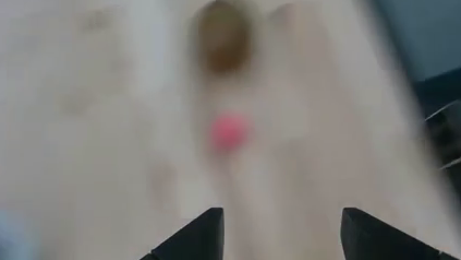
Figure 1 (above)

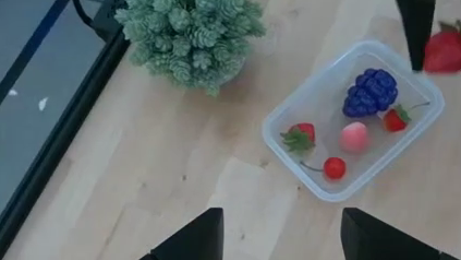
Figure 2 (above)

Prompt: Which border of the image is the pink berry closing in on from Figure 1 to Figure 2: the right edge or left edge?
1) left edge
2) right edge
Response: 2

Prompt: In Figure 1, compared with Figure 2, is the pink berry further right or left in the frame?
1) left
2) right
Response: 1

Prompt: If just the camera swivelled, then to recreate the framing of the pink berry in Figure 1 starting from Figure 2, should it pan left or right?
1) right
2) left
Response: 1

